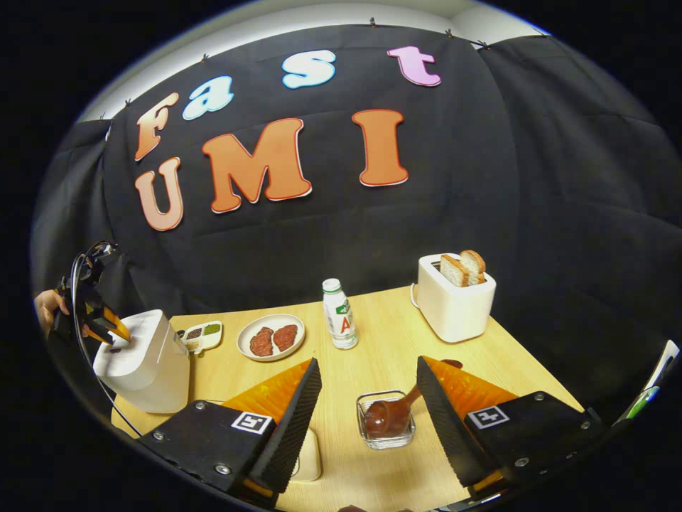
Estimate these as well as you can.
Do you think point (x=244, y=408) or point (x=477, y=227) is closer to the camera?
point (x=244, y=408)
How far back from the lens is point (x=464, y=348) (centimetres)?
37.6 centimeters
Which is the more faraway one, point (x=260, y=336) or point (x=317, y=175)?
point (x=317, y=175)
